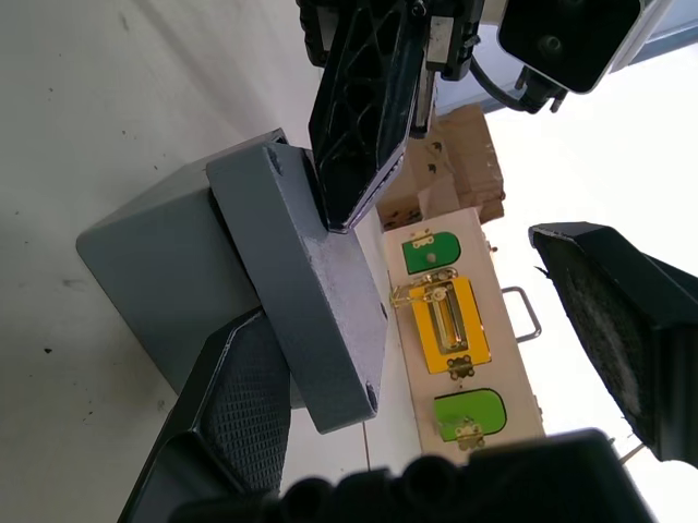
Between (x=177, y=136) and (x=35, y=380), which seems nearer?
(x=35, y=380)

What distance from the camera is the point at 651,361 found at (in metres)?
0.060

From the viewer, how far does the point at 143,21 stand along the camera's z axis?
151mm

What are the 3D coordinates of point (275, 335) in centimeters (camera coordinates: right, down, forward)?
(-1.6, 1.7, 9.5)

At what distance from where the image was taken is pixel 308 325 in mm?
93

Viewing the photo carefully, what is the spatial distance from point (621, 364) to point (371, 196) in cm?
7.1

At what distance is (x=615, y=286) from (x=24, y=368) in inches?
4.16

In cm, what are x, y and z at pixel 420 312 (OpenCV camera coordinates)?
(8.3, 6.2, 48.9)

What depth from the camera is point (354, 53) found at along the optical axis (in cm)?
11.8

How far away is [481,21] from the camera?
141 millimetres

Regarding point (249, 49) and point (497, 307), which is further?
point (497, 307)

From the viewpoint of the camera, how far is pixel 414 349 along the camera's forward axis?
48.1 cm

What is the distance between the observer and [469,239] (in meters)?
0.516

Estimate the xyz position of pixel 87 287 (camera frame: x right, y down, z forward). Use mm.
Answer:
(-62, 7, 100)

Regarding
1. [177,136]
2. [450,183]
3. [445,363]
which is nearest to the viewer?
[177,136]

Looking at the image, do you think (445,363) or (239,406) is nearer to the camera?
(239,406)

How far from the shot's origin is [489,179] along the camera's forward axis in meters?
0.661

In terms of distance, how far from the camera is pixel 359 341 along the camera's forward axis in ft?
0.338

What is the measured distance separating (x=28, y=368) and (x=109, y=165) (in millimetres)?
61

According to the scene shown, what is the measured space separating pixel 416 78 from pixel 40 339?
0.113 meters

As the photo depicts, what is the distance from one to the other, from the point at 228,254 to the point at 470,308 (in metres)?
0.422

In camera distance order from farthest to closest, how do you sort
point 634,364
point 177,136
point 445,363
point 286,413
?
point 445,363 > point 177,136 > point 286,413 > point 634,364

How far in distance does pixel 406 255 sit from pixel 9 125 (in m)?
0.465
